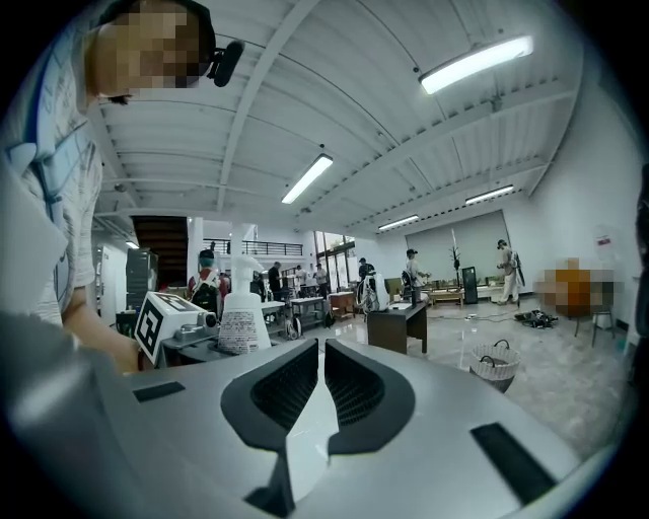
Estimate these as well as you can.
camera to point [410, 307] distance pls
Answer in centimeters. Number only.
157.7
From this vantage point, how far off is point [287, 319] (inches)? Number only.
127.3
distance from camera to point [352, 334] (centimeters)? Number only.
300.3
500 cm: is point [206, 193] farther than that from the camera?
no
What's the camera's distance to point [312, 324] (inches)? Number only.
143.4
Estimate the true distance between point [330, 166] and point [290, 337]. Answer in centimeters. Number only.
314.4
